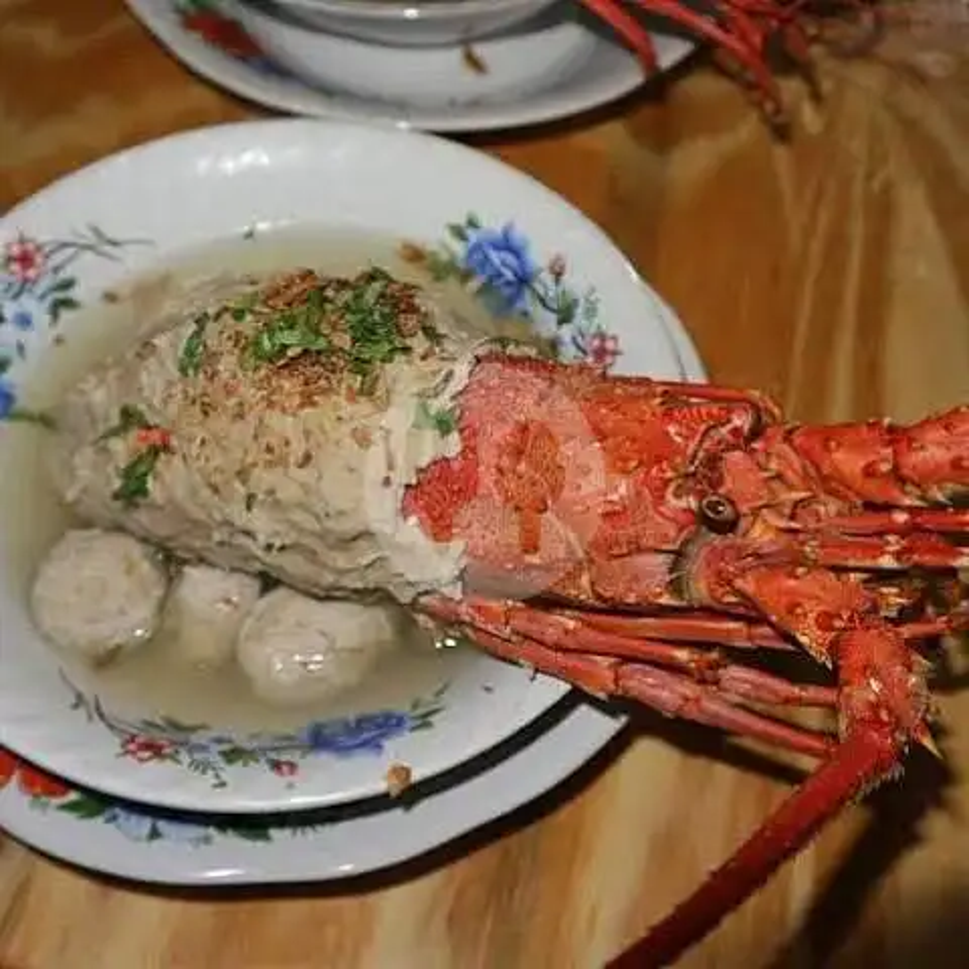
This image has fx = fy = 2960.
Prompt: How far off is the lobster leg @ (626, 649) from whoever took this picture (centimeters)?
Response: Close to 82.6 centimeters.

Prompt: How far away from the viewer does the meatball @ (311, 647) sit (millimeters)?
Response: I'd say 872 millimeters.

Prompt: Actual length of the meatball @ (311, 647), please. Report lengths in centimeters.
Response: Around 4.7 centimeters long.

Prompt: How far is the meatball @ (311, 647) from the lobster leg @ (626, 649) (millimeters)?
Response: That's roughly 102 millimeters.

